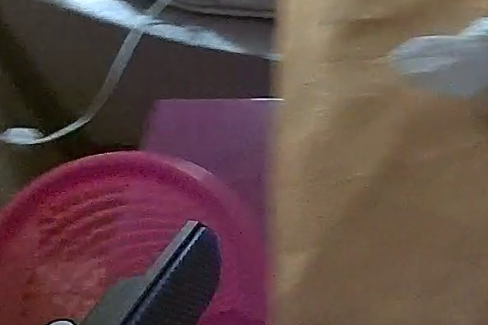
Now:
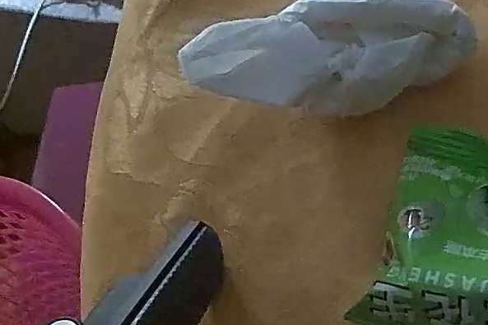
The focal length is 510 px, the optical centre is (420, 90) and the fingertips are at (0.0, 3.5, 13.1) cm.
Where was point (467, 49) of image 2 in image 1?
out of view
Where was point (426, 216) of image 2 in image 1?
out of view
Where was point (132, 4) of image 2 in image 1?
[314, 21]
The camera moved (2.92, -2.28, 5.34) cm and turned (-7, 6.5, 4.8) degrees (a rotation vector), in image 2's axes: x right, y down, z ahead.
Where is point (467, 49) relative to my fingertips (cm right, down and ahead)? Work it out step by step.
In image 1: out of view, so can't triangulate
Estimated depth ≈ 13.6 cm
Right of the camera = (x - centre x) * depth / focal length = (467 - 420) * 13.6 / 510 = 1.3 cm
Down from the camera = (y - centre y) * depth / focal length = (49 - 90) * 13.6 / 510 = -1.1 cm
From the fingertips = (right, down, depth) - fingertips = (1.3, -1.1, 13.6) - (0.0, 3.5, 13.1) = (1.3, -4.6, 0.5) cm
Is that point where the fingertips would close? no
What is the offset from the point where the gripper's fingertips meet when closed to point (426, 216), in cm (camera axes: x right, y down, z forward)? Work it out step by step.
In image 1: out of view, so can't triangulate
Estimated depth ≈ 11.2 cm
Right of the camera = (x - centre x) * depth / focal length = (426 - 420) * 11.2 / 510 = 0.1 cm
Down from the camera = (y - centre y) * depth / focal length = (216 - 90) * 11.2 / 510 = 2.8 cm
From the fingertips = (right, down, depth) - fingertips = (0.1, 2.8, 11.2) - (0.0, 3.5, 13.1) = (0.1, -0.7, -1.9) cm
Is that point where the fingertips would close? maybe
